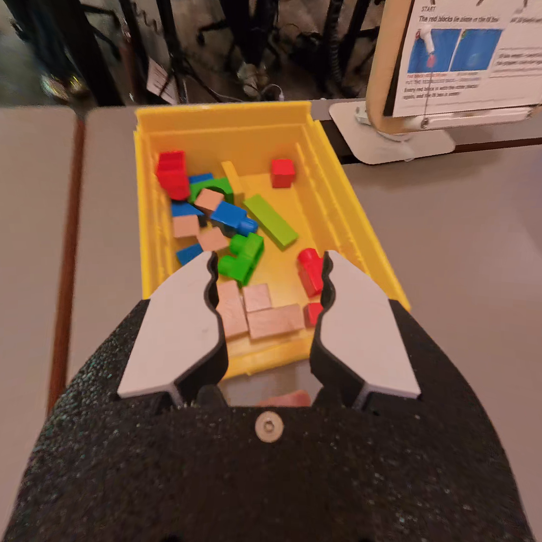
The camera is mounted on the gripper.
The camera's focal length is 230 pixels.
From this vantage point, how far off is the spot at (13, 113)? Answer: Approximately 13.8 in.
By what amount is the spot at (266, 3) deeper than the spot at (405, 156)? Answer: Depth difference is 29.2 in.
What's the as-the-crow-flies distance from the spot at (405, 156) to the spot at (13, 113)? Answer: Best guess: 25.6 in.
